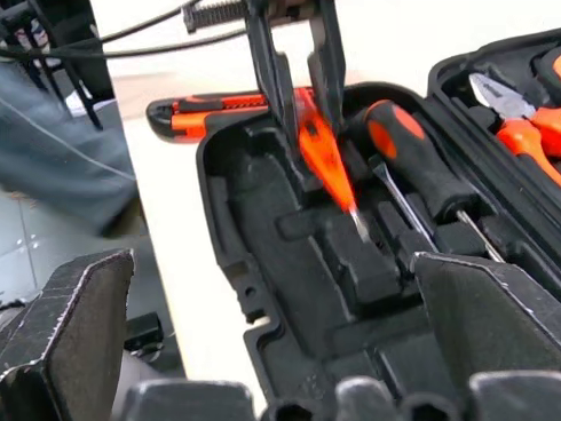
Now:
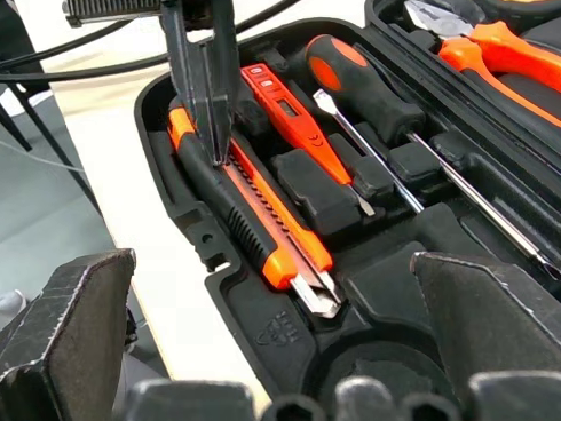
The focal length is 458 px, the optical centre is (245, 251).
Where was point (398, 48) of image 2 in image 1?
[457, 123]
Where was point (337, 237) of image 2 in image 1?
[374, 306]
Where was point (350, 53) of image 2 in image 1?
[409, 121]
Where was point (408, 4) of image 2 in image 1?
[472, 77]
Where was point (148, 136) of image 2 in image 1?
[206, 179]
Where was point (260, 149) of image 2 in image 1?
[310, 207]
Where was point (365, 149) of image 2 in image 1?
[413, 221]
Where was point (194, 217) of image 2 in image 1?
[241, 269]
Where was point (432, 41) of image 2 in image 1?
[492, 120]
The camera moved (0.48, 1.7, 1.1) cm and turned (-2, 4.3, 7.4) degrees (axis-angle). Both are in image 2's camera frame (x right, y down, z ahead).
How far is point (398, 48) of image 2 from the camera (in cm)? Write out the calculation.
Match in image 1: (457, 123)
Lens distortion: small
Without the rotation = (457, 123) rotated by (2, -4.3, -7.4) degrees = (400, 86)
Disparity in y = 86 − 48 = 38 px
Pixels from centre = 86 − 251 = -165 px
Depth = (focal length × move down − pixels from centre × move ahead) / disparity = (458 × 1.7 − (-165) × 1.1) / 38 = (778.6 − (-181.5)) / 38 = 960.1 / 38 = 25.3 cm
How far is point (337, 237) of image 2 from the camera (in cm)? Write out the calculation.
Match in image 1: (374, 306)
Lens distortion: small
Without the rotation = (374, 306) rotated by (2, -4.3, -7.4) degrees = (342, 275)
Disparity in y = 275 − 237 = 38 px
Pixels from centre = 275 − 251 = 24 px
Depth = (focal length × move down − pixels from centre × move ahead) / disparity = (458 × 1.7 − 24 × 1.1) / 38 = (778.6 − 26.4) / 38 = 752.2 / 38 = 19.8 cm
